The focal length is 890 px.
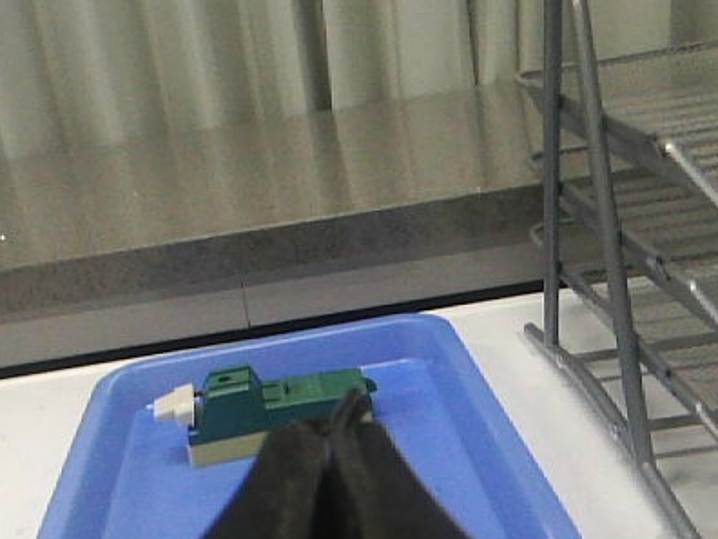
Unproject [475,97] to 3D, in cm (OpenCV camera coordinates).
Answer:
(15.3, -22.5, 117.4)

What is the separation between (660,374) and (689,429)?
0.346 feet

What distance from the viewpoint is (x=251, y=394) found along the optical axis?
546 millimetres

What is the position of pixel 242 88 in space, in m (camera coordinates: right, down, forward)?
(-0.166, -0.257, 1.258)

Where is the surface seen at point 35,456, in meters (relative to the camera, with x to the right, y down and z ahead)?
(-0.223, 0.129, 0.606)

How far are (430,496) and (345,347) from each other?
1.833 feet

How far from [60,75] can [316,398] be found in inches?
33.73

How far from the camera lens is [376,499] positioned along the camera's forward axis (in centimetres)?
9.6

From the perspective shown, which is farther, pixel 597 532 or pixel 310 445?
pixel 597 532

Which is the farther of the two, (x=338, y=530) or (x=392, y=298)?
(x=392, y=298)

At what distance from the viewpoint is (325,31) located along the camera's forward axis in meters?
1.226

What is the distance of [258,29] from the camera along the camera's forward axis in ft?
3.995

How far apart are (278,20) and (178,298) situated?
0.585 meters

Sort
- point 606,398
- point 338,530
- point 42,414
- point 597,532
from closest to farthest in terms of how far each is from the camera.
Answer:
point 338,530
point 597,532
point 606,398
point 42,414

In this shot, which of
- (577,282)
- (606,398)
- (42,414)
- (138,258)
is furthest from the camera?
(138,258)

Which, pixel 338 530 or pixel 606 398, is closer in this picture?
pixel 338 530

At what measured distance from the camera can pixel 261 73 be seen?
1.242m

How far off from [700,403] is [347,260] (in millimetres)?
371

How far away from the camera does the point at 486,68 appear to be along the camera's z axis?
49.74 inches

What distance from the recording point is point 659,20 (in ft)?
4.150

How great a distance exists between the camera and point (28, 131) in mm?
1246

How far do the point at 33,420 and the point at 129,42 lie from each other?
698mm

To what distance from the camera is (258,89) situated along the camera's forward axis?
125.4 centimetres
